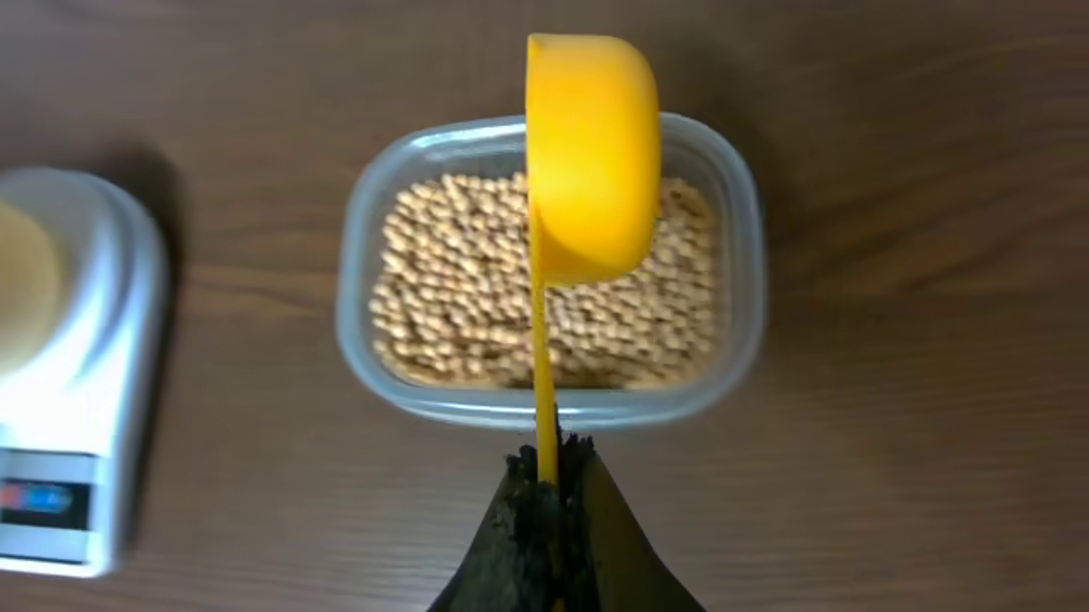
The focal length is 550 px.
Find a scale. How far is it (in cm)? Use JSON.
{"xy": [77, 388], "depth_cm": 29.1}
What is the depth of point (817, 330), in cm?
25.3
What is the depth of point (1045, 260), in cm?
24.3
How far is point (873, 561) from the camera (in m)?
0.23
